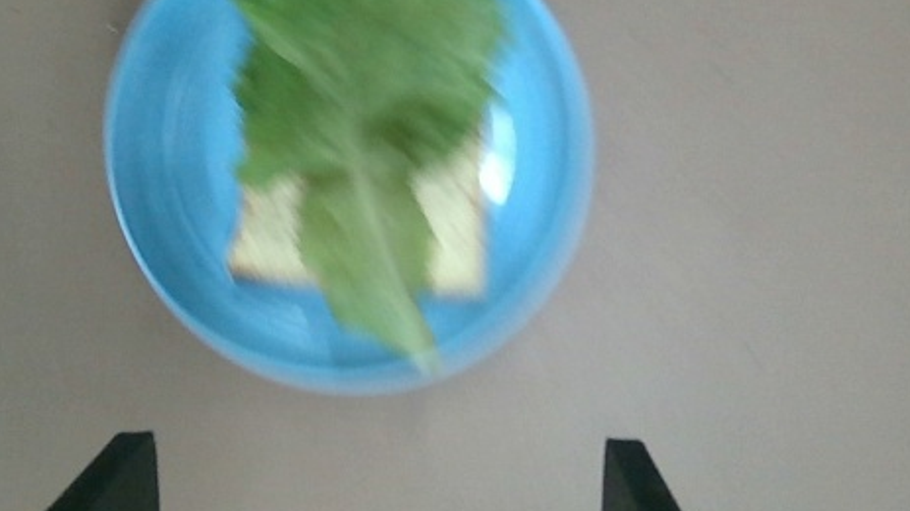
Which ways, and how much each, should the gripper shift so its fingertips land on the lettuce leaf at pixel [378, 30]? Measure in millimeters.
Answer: Left: 11 mm / up: 102 mm / forward: 152 mm
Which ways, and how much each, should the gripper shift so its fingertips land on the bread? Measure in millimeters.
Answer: Left: 62 mm / up: 8 mm / forward: 167 mm
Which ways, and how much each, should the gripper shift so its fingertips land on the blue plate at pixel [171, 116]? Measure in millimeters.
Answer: Left: 101 mm / up: 68 mm / forward: 171 mm
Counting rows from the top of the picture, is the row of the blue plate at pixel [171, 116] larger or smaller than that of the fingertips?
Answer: Smaller
